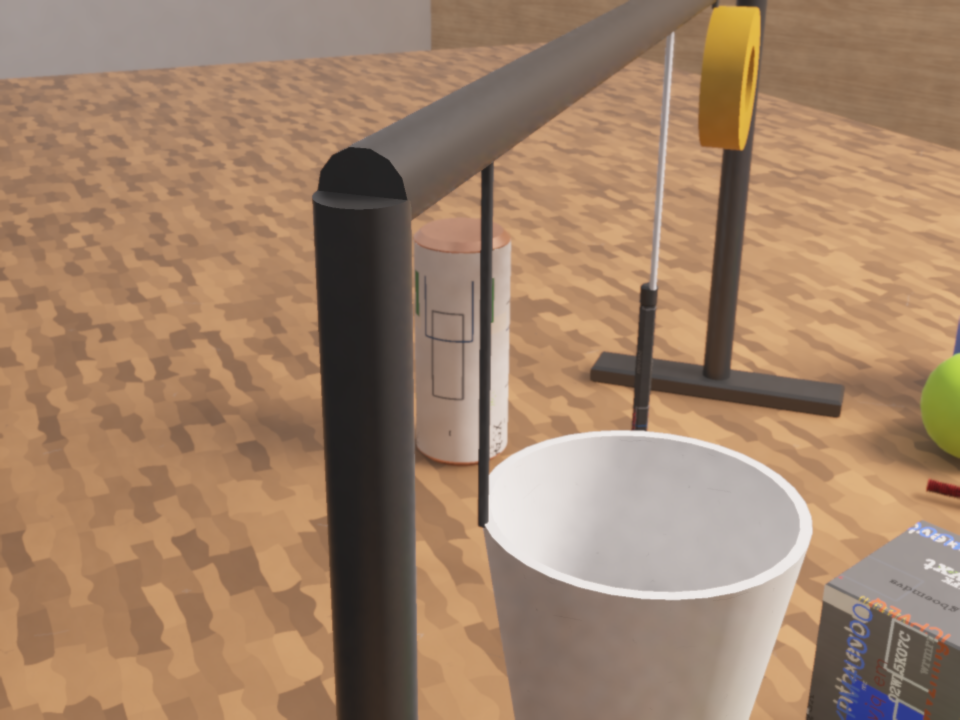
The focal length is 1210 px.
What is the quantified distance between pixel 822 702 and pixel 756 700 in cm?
7.9

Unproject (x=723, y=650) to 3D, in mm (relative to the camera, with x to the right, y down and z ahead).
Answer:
(61, 73, 303)

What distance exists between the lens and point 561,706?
0.320m

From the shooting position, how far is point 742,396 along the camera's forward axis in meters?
0.770

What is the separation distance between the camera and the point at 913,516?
25.50 inches

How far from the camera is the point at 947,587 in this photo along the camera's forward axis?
1.361 feet

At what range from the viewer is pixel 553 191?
4.040 feet

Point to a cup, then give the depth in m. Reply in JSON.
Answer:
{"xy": [647, 543], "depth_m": 0.376}

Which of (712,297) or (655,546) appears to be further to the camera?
(712,297)

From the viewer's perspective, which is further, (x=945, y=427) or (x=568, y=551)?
(x=945, y=427)

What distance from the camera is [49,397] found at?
30.44 inches

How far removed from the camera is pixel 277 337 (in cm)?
86.9

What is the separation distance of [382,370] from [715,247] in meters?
0.556

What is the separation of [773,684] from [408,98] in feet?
4.137

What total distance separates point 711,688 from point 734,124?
0.322 m

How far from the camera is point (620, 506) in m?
0.374

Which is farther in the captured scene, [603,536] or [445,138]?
[603,536]

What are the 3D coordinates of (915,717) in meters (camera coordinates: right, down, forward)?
(0.145, 0.119, 0.404)
